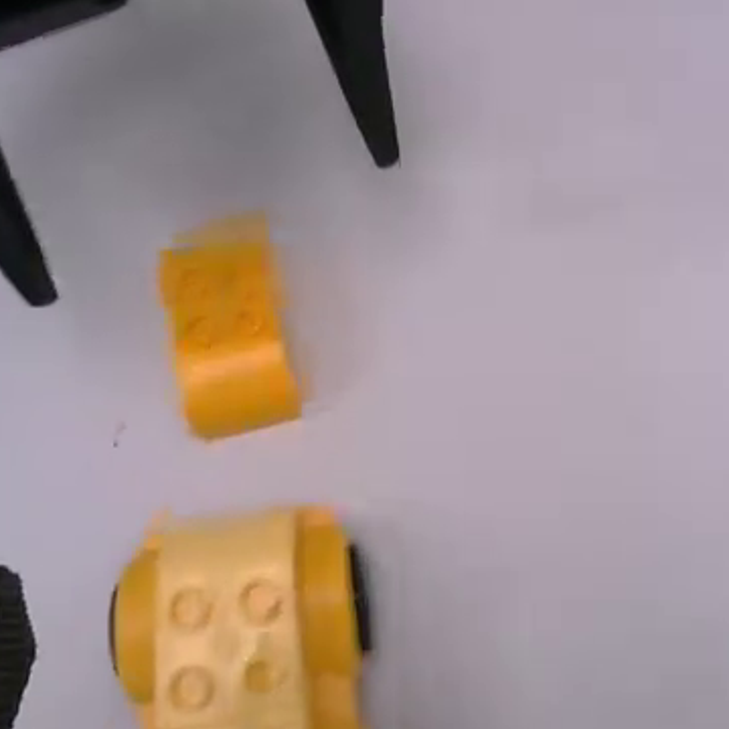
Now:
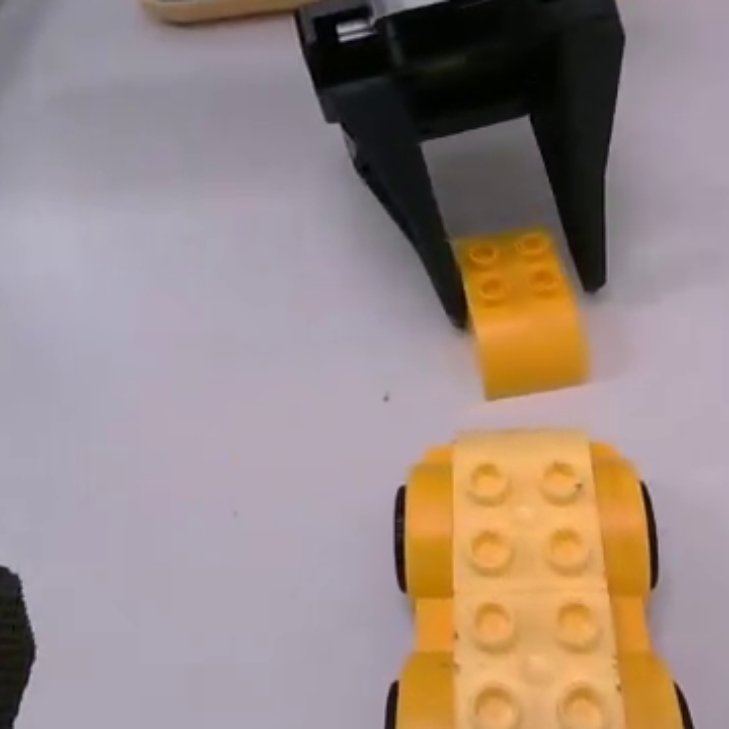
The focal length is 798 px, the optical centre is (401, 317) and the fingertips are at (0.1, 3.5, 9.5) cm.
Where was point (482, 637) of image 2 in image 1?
out of view
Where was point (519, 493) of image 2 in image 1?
[219, 612]
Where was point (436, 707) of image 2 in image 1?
out of view
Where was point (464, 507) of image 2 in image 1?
[166, 633]
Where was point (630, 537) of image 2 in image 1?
[335, 615]
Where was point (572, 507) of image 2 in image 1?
[270, 623]
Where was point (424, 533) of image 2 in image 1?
[135, 638]
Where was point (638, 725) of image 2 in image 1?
out of view
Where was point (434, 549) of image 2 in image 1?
[144, 656]
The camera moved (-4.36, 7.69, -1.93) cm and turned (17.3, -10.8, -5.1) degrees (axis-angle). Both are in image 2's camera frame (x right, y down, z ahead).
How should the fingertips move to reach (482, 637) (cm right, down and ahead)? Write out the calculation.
In image 1: out of view, so can't triangulate
Estimated depth: about 15.5 cm
Right of the camera = (x - centre x) * depth / focal length = (482 - 401) * 15.5 / 798 = 1.6 cm
Down from the camera = (y - centre y) * depth / focal length = (637 - 317) * 15.5 / 798 = 6.2 cm
Offset = (right, down, depth) - fingertips = (1.6, 6.2, 15.5) - (0.1, 3.5, 9.5) = (1.5, 2.7, 6.0) cm
Would closing now pinch that exact spot? no
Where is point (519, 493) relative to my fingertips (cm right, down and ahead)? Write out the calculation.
In image 1: (219, 612)
Lens distortion: small
Corrected for the turn = (219, 612) rotated by (-17.3, 10.8, 5.1) degrees = (315, 901)
Parallax in y = 901 - 493 = 408 px
Pixels from centre = 901 - 317 = 584 px
Depth = (focal length * move down - pixels from centre * move ahead) / parallax = (798 * 7.69 - 584 * (-1.93)) / 408 = (6136.62 - (-1127.12)) / 408 = 7263.74 / 408 = 17.8 cm
Right of the camera = (x - centre x) * depth / focal length = (519 - 401) * 17.8 / 798 = 2.6 cm
Down from the camera = (y - centre y) * depth / focal length = (493 - 317) * 17.8 / 798 = 3.9 cm
Offset = (right, down, depth) - fingertips = (2.6, 3.9, 17.8) - (0.1, 3.5, 9.5) = (2.5, 0.4, 8.3) cm
Would closing now pinch that exact spot? no
